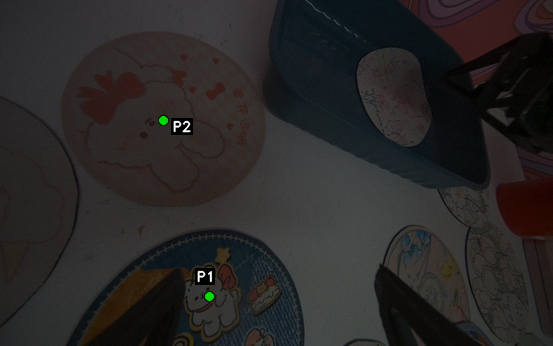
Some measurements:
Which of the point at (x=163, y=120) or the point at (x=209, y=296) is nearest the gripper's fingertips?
point at (x=209, y=296)

